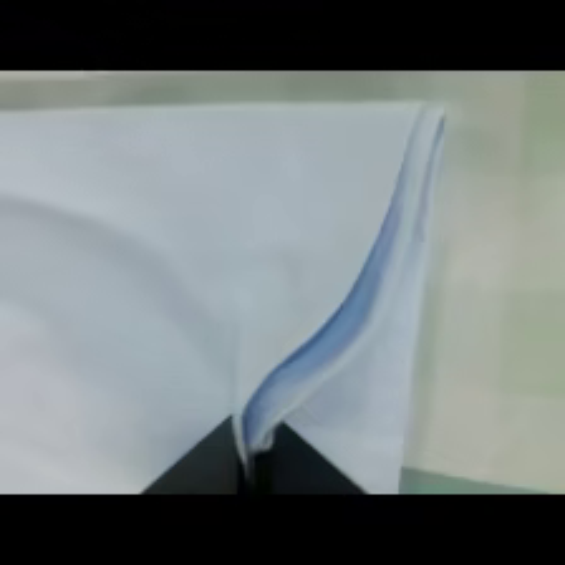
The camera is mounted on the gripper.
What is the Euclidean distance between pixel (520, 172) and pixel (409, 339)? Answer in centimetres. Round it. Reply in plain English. In the real scene, pixel (520, 172) and pixel (409, 339) are separated by 7 cm, point to point.
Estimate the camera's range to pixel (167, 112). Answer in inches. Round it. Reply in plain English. From the viewpoint of this photo, pixel (167, 112) is 9 in away.
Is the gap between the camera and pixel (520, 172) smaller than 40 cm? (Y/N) Y
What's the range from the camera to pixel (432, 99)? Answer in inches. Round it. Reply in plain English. Looking through the camera, pixel (432, 99) is about 7 in away.
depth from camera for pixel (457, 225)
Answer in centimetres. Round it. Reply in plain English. The estimated depth of pixel (457, 225) from the camera is 20 cm.
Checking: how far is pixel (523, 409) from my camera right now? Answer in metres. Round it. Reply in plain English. The camera is separated from pixel (523, 409) by 0.21 m.
